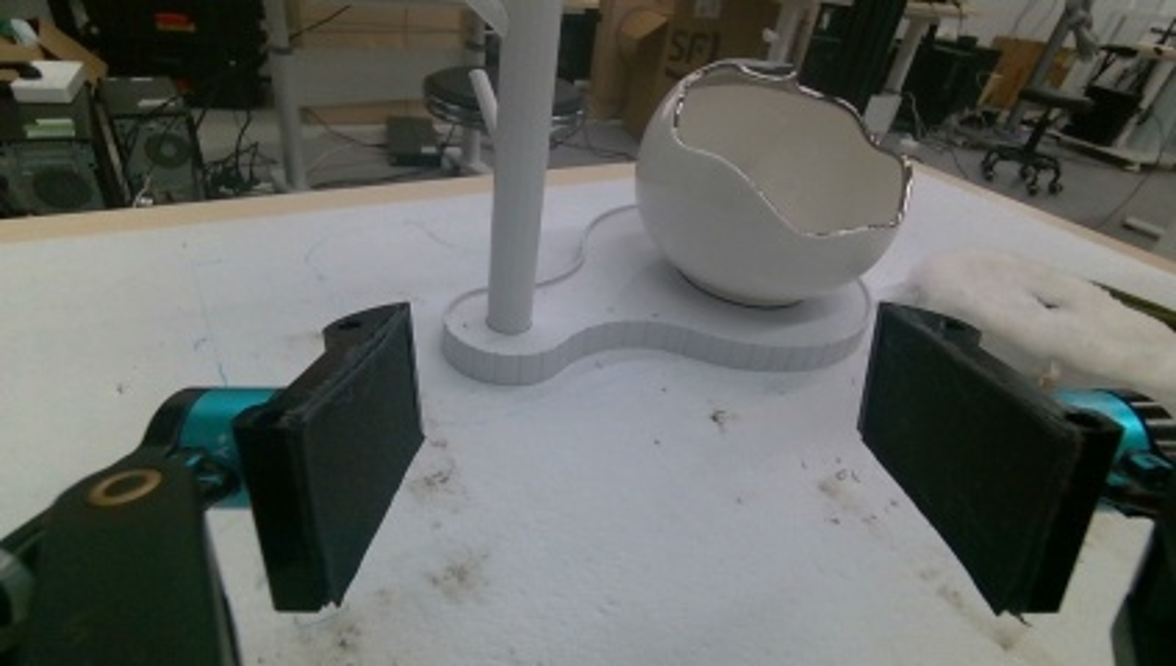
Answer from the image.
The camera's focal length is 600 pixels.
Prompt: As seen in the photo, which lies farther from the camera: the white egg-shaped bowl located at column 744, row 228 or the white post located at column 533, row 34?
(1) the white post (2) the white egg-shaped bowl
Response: 2

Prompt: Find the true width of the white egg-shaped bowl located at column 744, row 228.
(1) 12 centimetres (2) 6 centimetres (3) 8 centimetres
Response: 1

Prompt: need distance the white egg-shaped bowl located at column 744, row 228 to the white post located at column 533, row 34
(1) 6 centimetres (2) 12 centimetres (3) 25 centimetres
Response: 2

